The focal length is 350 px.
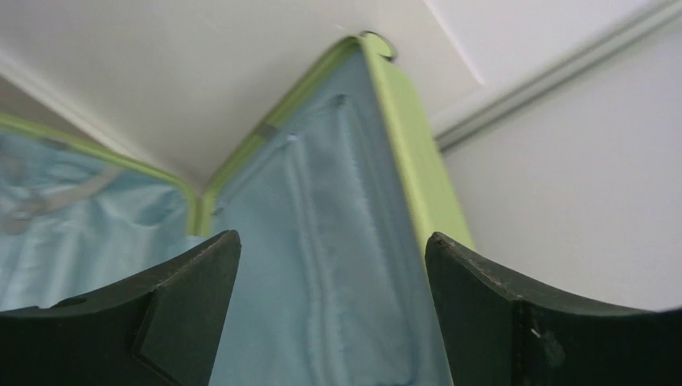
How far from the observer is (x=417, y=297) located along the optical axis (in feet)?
0.811

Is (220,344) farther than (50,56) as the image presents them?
No

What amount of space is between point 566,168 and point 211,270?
0.477m

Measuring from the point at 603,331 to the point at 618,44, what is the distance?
0.574m

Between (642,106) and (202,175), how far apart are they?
70.7 centimetres

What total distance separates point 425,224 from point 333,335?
0.131 m

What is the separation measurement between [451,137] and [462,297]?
50.8cm

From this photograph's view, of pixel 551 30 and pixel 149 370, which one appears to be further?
pixel 551 30

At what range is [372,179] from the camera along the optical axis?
320 mm

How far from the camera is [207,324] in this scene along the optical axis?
0.114m

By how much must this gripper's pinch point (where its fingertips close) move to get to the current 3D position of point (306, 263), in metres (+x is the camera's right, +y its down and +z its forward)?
(-0.030, 0.052, 0.221)

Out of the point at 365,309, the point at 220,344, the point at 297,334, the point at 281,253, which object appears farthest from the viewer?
the point at 220,344

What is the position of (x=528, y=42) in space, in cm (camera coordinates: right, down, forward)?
(27.4, -22.1, 49.2)

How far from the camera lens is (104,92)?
1.975ft

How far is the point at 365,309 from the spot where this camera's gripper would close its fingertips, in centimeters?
15.9

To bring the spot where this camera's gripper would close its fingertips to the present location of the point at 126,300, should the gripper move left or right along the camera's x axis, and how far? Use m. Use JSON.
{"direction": "left", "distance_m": 0.043}

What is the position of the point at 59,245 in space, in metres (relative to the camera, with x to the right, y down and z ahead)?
(-0.412, 0.072, 0.512)

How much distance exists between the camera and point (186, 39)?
1.723 feet

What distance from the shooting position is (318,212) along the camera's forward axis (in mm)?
376

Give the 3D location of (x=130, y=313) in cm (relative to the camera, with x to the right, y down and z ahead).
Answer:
(-4.3, 2.4, 7.2)

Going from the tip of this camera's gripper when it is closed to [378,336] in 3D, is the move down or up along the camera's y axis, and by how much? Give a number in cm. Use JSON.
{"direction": "down", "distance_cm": 8.9}

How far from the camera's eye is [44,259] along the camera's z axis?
0.494 meters

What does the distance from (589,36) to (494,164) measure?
21.2 centimetres

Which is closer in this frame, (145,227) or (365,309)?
(365,309)

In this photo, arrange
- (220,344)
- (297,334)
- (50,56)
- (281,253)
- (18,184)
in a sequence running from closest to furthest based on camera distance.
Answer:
(297,334), (281,253), (220,344), (18,184), (50,56)

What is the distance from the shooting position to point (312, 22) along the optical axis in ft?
1.623

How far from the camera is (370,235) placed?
30.7cm
